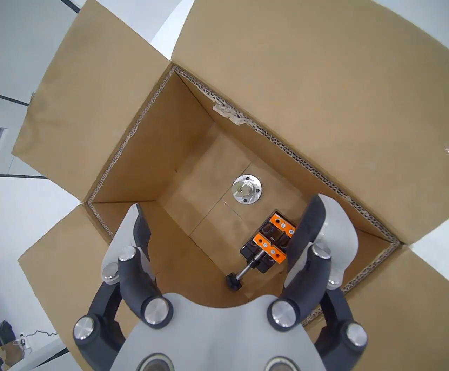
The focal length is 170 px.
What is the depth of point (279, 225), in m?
0.27
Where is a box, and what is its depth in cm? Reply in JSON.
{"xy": [326, 97], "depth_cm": 13.5}
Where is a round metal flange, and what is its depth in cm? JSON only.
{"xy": [247, 187], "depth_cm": 32.1}
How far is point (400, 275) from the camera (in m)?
0.13
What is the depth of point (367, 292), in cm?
14.0
